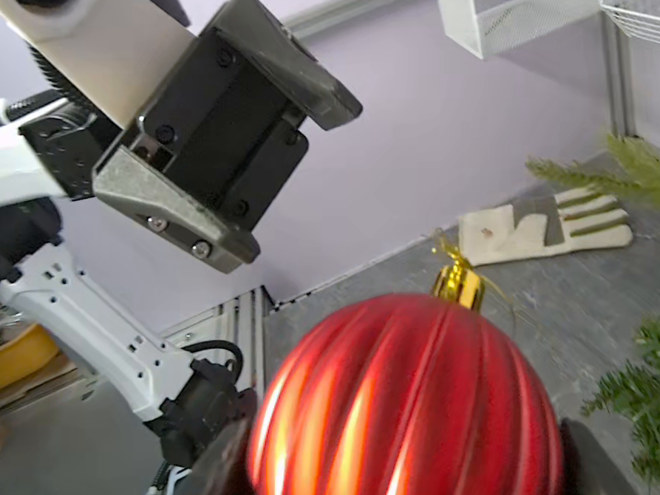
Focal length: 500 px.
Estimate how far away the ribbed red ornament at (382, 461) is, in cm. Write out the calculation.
Actual span ≈ 4.8 cm
Opposite edges: (247, 461), (562, 461)
Apparent span = 562 − 247 = 315 px
Distance from the camera = focal length × actual span ÷ apparent span = 500 × 4.8 ÷ 315 = 7.6 cm
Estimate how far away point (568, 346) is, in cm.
60.4
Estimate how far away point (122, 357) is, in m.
0.489
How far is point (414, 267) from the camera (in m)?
0.812
